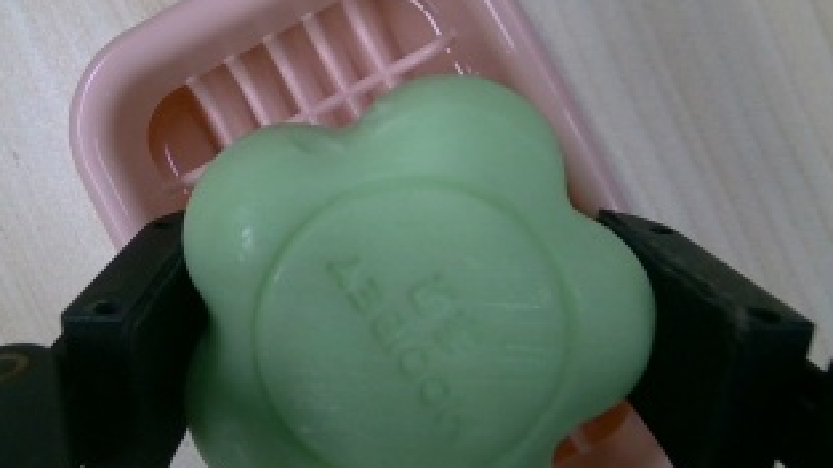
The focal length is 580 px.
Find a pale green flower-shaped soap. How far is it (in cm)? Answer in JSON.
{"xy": [429, 331], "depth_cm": 6.8}
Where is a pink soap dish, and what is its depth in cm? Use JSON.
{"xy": [379, 6], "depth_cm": 11.5}
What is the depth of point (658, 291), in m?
0.079
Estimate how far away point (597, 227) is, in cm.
7.6
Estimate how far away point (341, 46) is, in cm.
11.6
